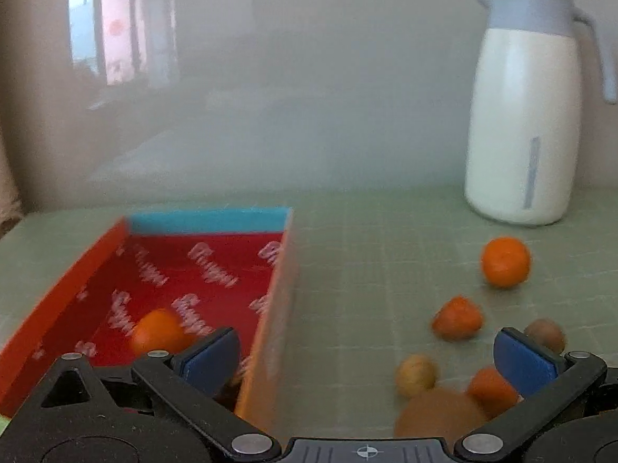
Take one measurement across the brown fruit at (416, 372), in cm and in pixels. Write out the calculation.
Real size ≈ 2.6 cm
Endpoints: (395, 383), (436, 364)
Size in pixels = √((436 - 395)² + (383 - 364)²) = 45 px
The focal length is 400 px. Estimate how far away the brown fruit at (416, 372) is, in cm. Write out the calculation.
Distance from the camera = focal length · real size / size in pixels = 400 · 2.6 / 45 = 23.1 cm
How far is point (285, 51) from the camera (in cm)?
45.0
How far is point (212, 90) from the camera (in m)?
0.467
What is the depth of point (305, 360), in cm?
25.5
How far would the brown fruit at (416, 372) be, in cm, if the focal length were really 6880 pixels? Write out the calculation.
Distance from the camera = focal length · real size / size in pixels = 6880 · 2.6 / 45 = 397.5 cm
